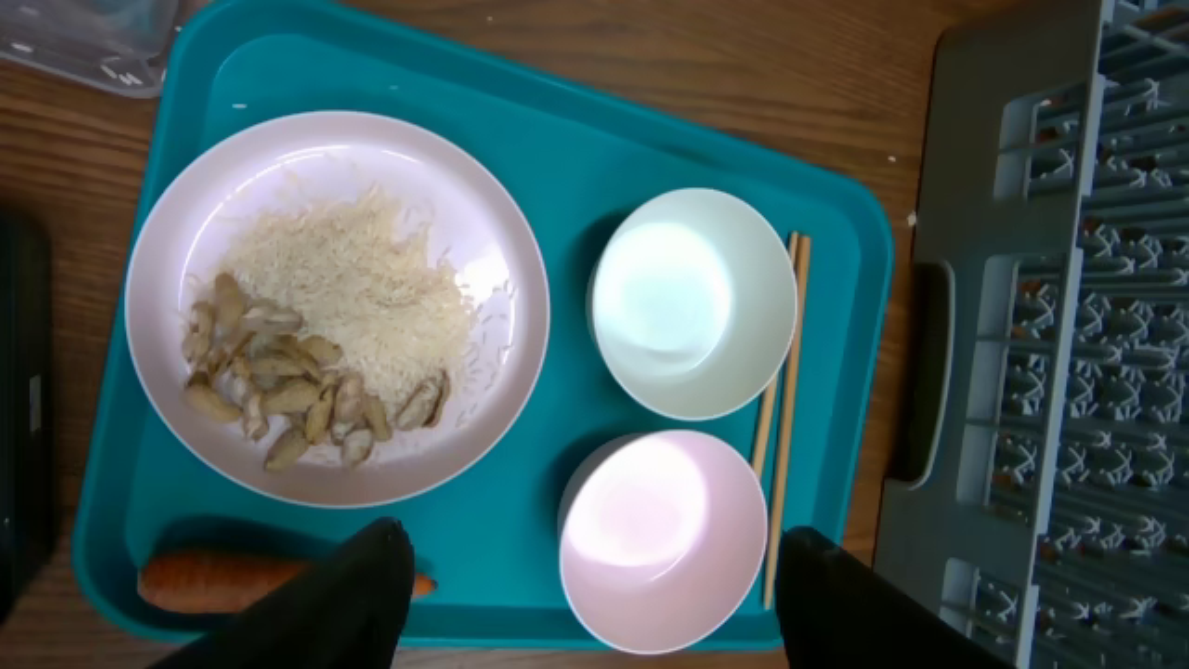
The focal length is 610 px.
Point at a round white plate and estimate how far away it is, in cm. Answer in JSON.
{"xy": [303, 158], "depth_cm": 28.5}
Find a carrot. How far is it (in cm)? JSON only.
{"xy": [195, 582], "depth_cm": 26.3}
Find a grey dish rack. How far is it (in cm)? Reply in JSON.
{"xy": [1033, 541], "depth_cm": 33.2}
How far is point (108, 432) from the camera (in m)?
0.261
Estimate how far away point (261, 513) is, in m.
0.293
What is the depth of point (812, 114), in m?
0.387
